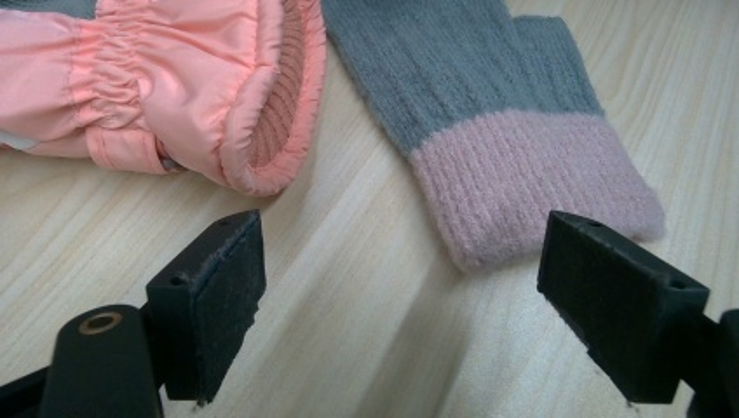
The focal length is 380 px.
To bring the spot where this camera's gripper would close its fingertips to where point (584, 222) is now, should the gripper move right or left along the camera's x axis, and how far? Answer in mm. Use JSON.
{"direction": "right", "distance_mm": 40}

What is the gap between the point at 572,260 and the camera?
8.4 cm

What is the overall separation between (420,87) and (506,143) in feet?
0.136

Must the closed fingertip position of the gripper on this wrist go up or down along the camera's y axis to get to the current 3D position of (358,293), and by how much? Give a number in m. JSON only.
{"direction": "down", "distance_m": 0.021}

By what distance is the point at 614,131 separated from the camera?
0.151m

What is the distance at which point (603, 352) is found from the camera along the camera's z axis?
0.245 ft

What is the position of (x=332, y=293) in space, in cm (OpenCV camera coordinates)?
(-1.3, 2.8, 12.8)

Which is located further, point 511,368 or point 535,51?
point 535,51

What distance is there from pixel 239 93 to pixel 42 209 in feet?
0.294

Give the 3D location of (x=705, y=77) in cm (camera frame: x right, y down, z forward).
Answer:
(16.1, -6.3, 18.1)

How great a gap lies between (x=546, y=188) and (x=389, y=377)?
82mm

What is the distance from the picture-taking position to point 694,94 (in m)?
0.176

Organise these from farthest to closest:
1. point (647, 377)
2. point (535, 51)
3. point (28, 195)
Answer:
point (535, 51) > point (28, 195) > point (647, 377)

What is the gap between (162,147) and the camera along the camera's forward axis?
12.0 centimetres

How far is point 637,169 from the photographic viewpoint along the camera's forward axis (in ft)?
0.512

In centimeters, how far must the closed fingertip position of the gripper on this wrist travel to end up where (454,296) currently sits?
3.4

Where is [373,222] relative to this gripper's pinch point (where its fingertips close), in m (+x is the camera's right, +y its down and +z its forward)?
(-0.008, -0.003, 0.026)

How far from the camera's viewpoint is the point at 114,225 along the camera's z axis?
0.131 meters

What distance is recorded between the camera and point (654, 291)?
0.064 m

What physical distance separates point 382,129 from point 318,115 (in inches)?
1.07

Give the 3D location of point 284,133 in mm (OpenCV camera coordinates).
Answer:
(-30, -27, 135)

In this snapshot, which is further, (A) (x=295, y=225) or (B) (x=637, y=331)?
(A) (x=295, y=225)

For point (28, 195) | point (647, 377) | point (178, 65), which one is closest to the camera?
point (647, 377)

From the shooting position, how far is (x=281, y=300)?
0.412 feet

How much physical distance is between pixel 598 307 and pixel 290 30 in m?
0.136

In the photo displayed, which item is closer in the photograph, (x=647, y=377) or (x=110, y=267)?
(x=647, y=377)

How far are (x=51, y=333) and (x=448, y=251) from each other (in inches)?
5.15
